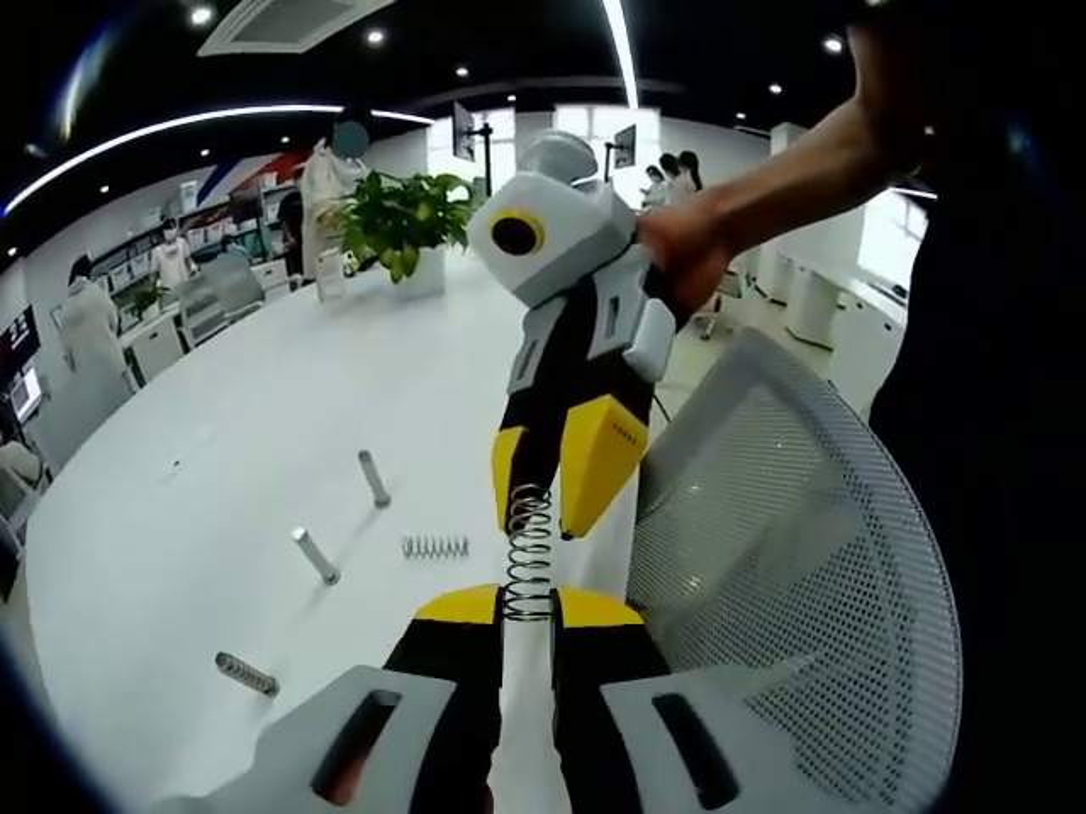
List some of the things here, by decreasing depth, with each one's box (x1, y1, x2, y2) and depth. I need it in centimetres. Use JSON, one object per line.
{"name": "white cabinet", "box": [757, 241, 794, 304], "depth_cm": 338.1}
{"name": "white cabinet", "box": [784, 265, 842, 349], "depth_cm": 248.4}
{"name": "black monitor", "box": [613, 125, 636, 170], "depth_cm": 208.2}
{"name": "black monitor", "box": [451, 103, 475, 163], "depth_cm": 153.8}
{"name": "green potted plant", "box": [333, 171, 477, 295], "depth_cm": 64.6}
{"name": "metal cylinder", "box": [358, 451, 390, 509], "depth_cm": 29.3}
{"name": "metal cylinder", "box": [294, 527, 339, 585], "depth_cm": 19.8}

